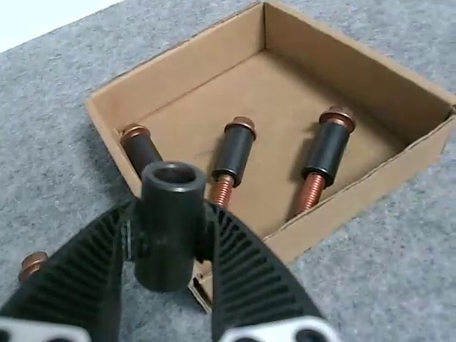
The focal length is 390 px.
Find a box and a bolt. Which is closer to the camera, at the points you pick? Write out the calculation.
Box: at (270, 66), depth ≈ 28.4 cm
Bolt: at (240, 132), depth ≈ 22.9 cm
Compare the depths: 22.9 < 28.4
Closer to the camera: bolt
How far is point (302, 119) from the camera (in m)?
0.242
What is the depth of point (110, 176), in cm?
25.4
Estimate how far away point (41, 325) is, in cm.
7.1
